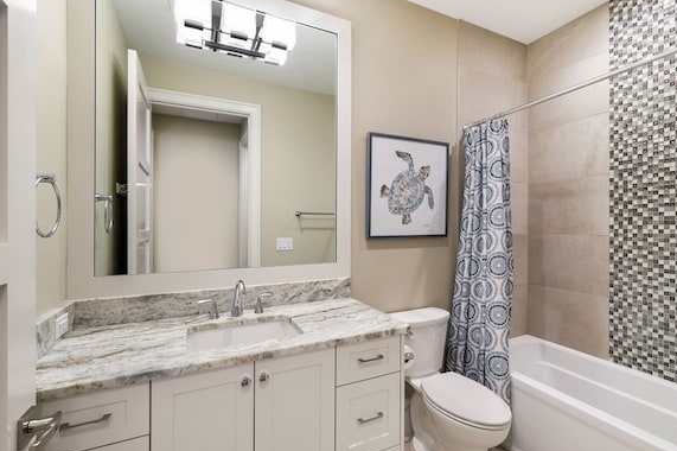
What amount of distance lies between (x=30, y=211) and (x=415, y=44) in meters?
2.04

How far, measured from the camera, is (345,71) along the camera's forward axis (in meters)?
1.78

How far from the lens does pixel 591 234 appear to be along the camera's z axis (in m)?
2.02

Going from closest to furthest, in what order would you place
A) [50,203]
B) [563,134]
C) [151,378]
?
[151,378]
[50,203]
[563,134]

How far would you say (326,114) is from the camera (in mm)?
1768

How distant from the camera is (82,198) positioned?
1314 millimetres

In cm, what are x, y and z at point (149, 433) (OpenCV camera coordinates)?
(-56, 62, 98)

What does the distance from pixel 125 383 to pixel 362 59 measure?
182 centimetres

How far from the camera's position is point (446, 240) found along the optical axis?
2.11 meters

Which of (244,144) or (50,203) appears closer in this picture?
(50,203)

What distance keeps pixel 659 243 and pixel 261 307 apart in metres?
2.17

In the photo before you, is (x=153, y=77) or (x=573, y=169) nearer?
(x=153, y=77)

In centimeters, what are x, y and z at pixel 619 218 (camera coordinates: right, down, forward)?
(172, -4, 188)

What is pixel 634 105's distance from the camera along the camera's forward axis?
181cm

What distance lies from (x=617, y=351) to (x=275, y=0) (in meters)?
2.80

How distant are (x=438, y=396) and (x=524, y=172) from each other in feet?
5.92

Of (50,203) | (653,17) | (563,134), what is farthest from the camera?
(563,134)

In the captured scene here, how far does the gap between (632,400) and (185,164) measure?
2.69 metres

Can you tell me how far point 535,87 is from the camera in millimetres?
2385

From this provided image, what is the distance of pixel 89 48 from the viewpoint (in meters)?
1.33

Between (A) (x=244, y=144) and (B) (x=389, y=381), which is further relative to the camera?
(A) (x=244, y=144)

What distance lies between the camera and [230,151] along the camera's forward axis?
157 centimetres

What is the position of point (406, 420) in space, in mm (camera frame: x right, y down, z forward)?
(414, 1182, 1922)
